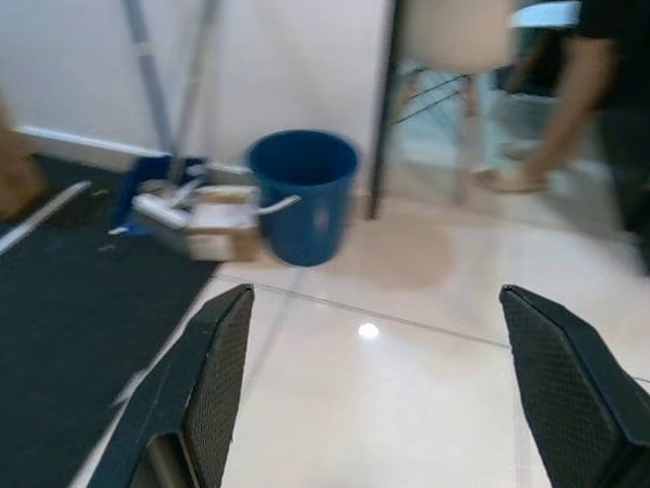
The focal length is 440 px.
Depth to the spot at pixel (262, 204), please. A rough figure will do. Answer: Approximately 1.04 m.
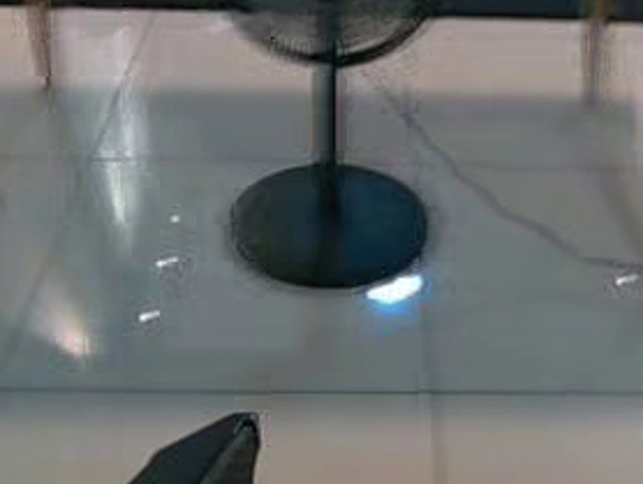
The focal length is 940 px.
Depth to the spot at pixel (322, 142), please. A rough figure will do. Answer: Approximately 1.35 m.
